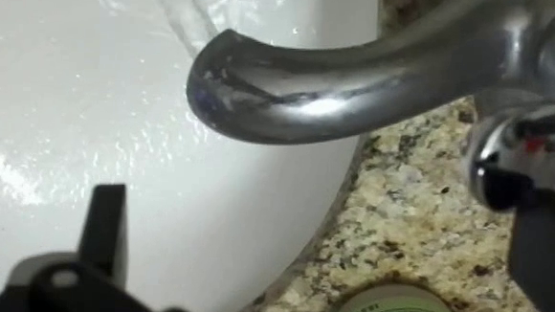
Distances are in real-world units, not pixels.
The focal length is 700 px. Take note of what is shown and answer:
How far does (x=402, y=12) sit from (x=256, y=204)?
6.67 inches

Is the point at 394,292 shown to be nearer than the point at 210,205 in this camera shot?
Yes

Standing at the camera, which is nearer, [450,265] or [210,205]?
[450,265]

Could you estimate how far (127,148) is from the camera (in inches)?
18.30

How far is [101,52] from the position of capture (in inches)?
17.35

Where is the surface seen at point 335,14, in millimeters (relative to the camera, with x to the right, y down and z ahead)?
(35, -87, 437)

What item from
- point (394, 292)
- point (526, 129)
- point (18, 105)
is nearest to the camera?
point (526, 129)

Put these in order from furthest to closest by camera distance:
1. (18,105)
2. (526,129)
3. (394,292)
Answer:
1. (18,105)
2. (394,292)
3. (526,129)

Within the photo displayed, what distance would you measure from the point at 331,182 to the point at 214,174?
0.12 m

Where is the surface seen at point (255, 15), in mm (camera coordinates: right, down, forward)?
(-15, -91, 450)

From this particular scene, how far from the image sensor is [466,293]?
1.280 feet

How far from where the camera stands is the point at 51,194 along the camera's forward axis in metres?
0.46

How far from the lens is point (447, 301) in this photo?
392mm

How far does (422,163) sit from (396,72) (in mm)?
116

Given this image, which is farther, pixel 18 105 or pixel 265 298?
pixel 18 105

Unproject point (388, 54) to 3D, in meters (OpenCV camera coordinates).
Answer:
(0.036, -0.034, 0.235)

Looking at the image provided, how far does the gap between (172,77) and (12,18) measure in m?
0.11

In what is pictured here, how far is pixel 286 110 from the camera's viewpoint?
23.5 centimetres

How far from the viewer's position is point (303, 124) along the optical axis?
23.6 centimetres

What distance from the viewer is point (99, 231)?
131 millimetres

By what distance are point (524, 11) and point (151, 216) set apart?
0.29 metres

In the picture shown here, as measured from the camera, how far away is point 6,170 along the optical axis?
44.5 cm

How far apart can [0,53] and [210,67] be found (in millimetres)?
241
